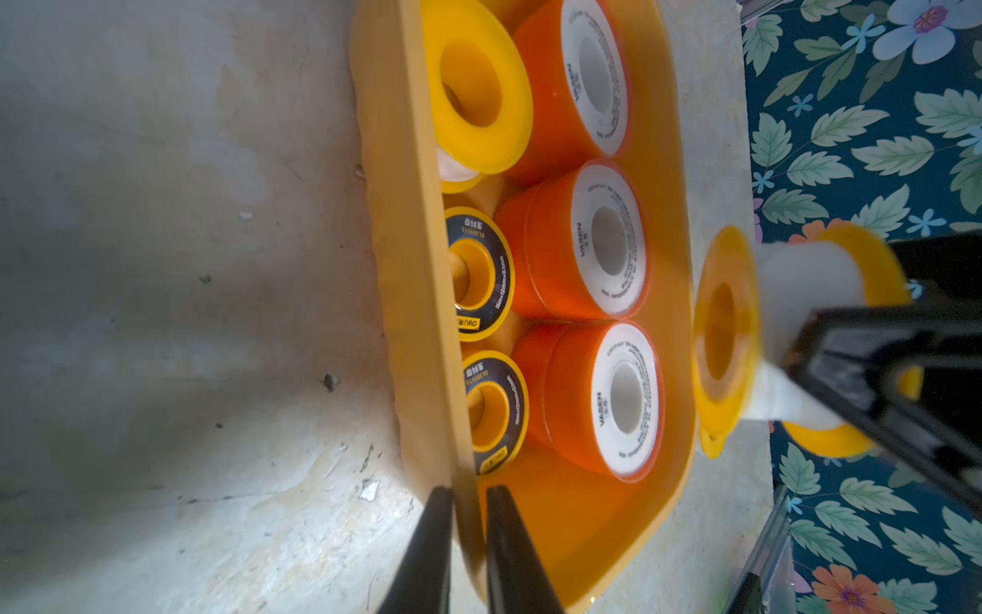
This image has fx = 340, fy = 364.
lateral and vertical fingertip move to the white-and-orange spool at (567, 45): 0.039 m right, 0.115 m up
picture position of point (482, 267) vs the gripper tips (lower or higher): higher
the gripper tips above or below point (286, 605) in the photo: above
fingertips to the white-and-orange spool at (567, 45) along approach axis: 0.112 m
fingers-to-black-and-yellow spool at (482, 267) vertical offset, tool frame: 0.037 m up
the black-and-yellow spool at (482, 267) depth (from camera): 0.145 m
